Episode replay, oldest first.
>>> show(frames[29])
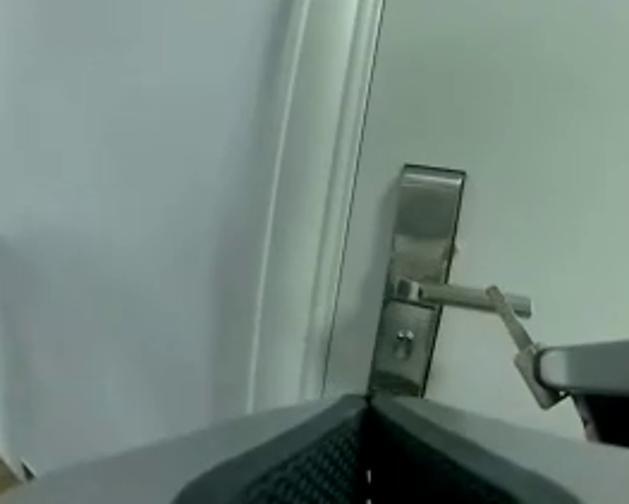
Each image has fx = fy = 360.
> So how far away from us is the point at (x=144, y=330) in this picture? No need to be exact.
About 61 cm
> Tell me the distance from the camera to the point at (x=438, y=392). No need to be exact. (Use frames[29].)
About 40 cm
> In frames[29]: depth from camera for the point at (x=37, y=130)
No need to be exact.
About 78 cm
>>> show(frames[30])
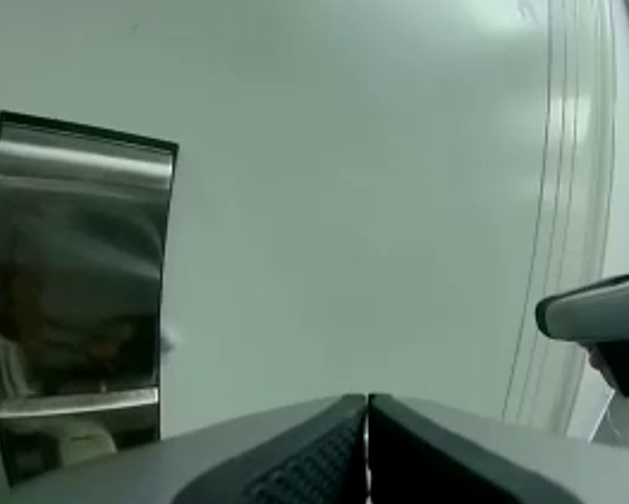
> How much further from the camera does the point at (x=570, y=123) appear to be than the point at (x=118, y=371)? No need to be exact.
About 33 cm
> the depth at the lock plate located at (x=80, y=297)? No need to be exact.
About 13 cm
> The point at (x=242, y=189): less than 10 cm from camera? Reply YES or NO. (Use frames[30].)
NO
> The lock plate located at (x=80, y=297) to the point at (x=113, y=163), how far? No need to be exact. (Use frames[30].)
About 5 cm
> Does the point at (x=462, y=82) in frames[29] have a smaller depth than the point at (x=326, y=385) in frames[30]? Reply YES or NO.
NO
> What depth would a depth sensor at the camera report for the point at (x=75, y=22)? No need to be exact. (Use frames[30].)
About 11 cm
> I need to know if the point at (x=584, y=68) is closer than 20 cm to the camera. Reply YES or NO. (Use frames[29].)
NO
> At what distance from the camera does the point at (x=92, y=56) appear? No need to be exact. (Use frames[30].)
About 12 cm
